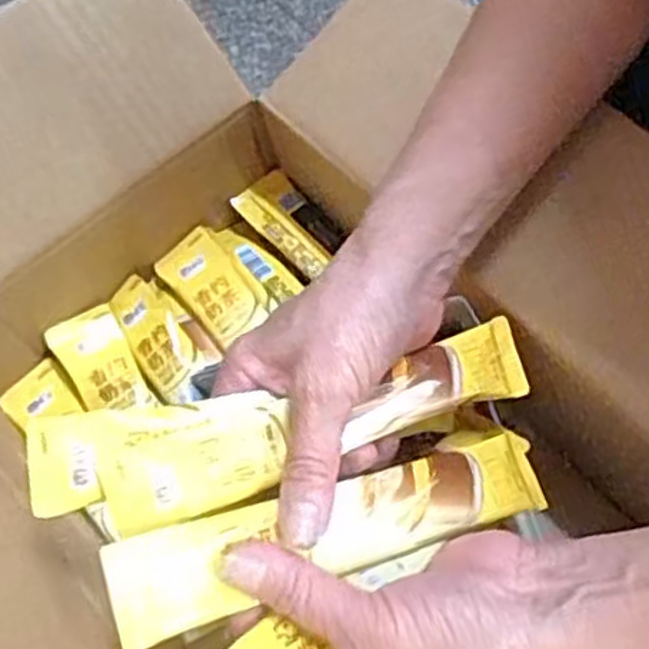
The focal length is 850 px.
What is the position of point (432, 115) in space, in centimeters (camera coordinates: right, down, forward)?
(4.6, -9.0, 34.9)

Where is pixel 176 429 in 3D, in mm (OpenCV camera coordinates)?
(-55, 38, 341)

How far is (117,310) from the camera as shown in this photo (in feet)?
1.634

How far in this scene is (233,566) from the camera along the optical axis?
0.318 m

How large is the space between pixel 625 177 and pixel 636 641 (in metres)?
0.190

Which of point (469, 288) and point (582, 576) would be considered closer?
point (582, 576)

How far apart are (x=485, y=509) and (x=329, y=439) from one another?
80 mm

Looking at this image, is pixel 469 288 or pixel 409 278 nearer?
pixel 409 278

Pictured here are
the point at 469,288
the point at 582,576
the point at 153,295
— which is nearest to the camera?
the point at 582,576

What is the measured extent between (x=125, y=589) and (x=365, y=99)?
0.832 ft

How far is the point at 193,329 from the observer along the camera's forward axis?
19.68 inches

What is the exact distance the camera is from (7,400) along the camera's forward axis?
0.503m

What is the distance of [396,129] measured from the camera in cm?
42.4

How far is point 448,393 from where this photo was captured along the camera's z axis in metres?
0.367

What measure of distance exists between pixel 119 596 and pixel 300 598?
0.204 feet

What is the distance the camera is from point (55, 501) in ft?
1.098

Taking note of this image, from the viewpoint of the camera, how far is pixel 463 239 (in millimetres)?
351

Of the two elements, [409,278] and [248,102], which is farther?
[248,102]

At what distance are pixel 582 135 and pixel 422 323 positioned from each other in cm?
11.7

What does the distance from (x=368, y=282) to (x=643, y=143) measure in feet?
0.483

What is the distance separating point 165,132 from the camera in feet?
1.458

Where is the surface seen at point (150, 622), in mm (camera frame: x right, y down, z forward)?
(-58, 99, 315)

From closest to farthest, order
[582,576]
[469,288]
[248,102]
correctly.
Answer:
[582,576]
[469,288]
[248,102]
